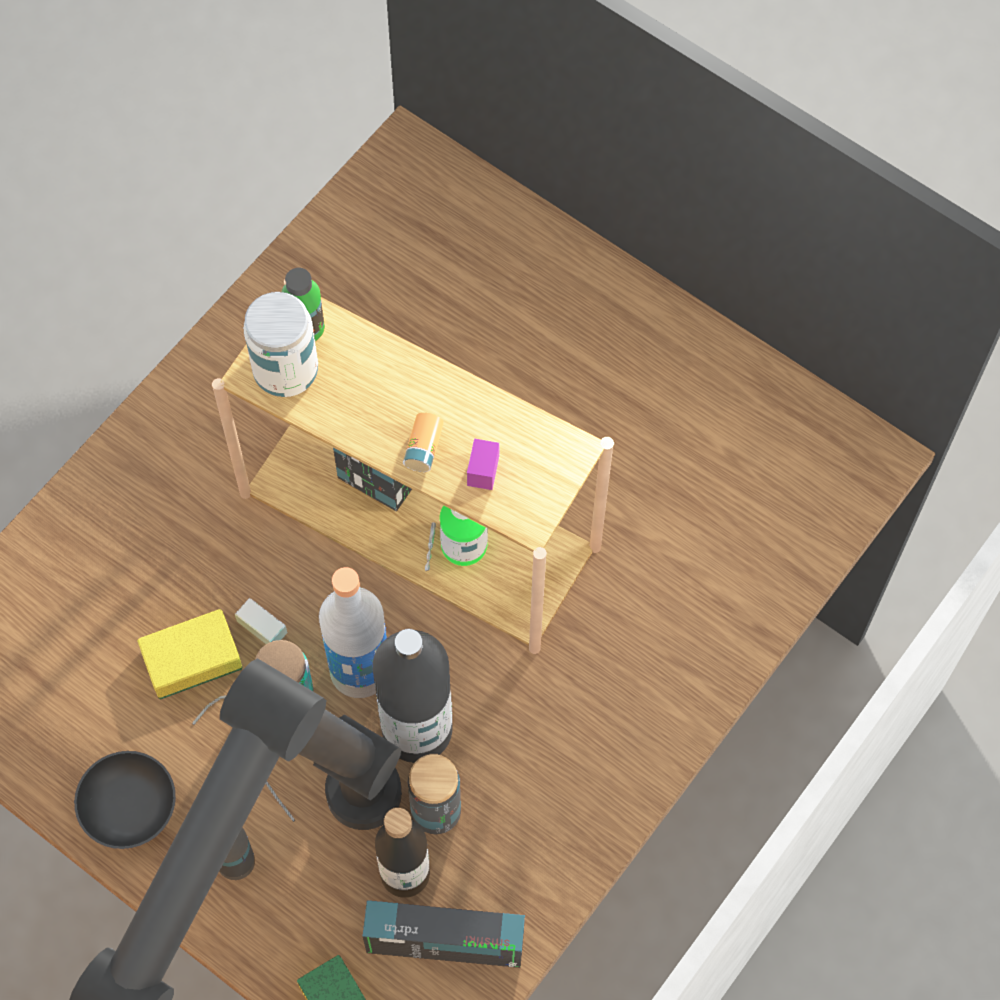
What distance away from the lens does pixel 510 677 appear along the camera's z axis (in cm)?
271.7

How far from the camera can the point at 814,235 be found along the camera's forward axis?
262.6 centimetres

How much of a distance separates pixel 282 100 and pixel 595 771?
1.722 meters

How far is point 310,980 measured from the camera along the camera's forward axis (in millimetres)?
2524

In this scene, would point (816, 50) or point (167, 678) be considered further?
point (816, 50)

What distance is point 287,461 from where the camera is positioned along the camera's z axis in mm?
2829

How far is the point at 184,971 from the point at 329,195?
119.5cm

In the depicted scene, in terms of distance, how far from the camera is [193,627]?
2699 millimetres

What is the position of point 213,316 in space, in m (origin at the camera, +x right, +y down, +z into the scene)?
(-0.388, -0.248, 2.926)

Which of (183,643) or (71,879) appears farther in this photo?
(71,879)

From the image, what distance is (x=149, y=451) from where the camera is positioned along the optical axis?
2.843 m

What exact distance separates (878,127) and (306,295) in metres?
1.751

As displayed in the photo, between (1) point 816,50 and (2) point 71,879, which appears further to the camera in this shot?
(1) point 816,50

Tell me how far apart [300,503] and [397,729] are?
0.386 meters

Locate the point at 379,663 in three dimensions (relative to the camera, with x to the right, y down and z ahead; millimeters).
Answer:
(-137, 186, 2460)

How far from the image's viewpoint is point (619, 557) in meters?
2.784

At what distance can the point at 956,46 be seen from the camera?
13.053 ft

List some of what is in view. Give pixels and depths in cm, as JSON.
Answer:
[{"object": "sponge", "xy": [190, 654], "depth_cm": 268.5}]
